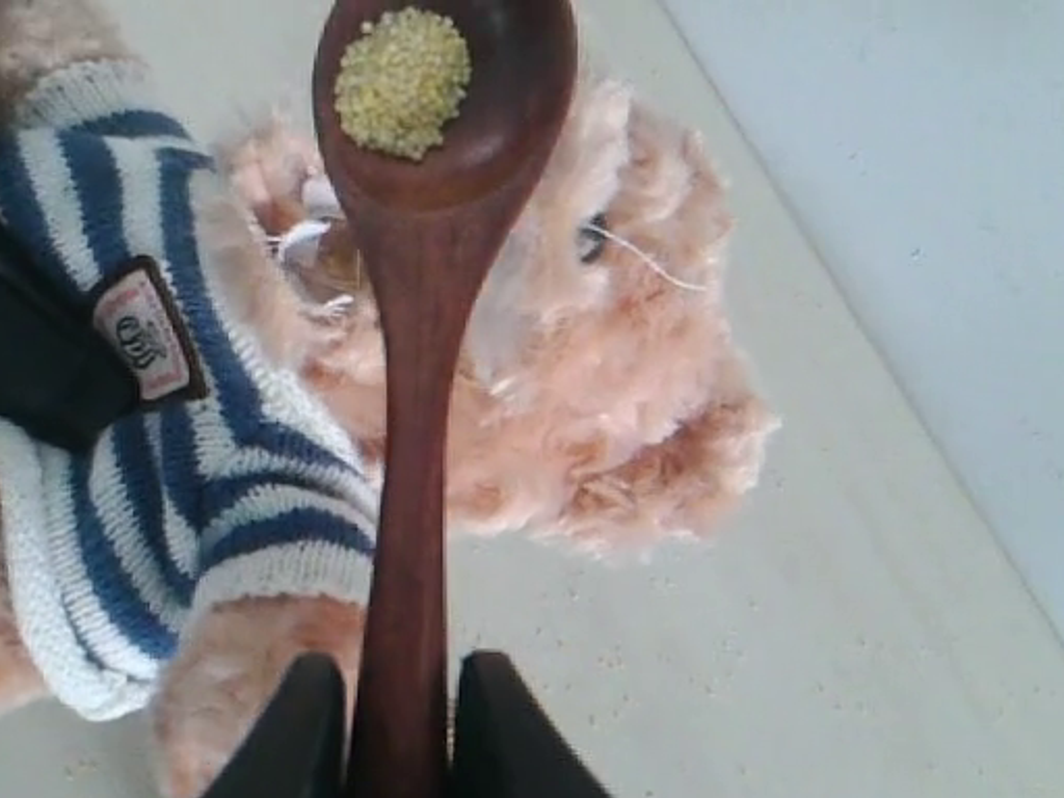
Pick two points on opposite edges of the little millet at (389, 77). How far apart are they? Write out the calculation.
Actual size ≈ 1.7 cm
Edge pixels: (342, 65), (464, 98)
Size in the image = √((464 - 342)² + (98 - 65)²) = 126 px
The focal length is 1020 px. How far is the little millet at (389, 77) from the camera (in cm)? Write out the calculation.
Depth = focal length · actual size / size in the image = 1020 · 1.7 / 126 = 13.8 cm
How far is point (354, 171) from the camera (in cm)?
13.2
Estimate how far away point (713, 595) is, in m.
0.43
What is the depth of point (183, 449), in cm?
21.6
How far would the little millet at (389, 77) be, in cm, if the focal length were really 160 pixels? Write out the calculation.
Depth = focal length · actual size / size in the image = 160 · 1.7 / 126 = 2.2 cm
